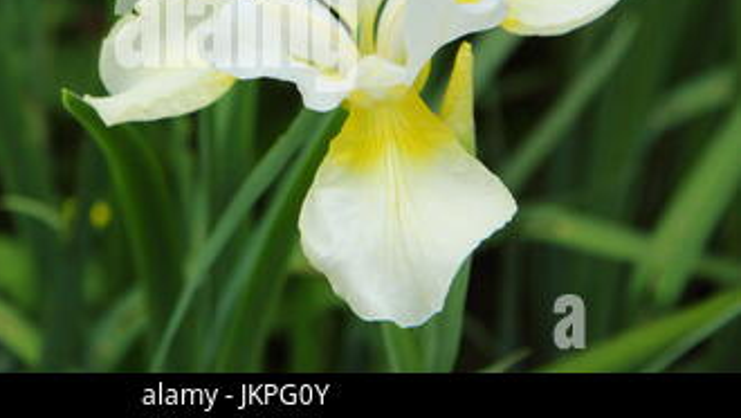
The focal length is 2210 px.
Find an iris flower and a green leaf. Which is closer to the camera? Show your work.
Iris flower: pixel (364, 68), depth ≈ 35.5 cm
Green leaf: pixel (236, 221), depth ≈ 41.2 cm
Depths: 35.5 < 41.2
Closer: iris flower
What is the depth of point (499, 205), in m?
0.347
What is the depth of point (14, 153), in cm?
49.9
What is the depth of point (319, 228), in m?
0.348
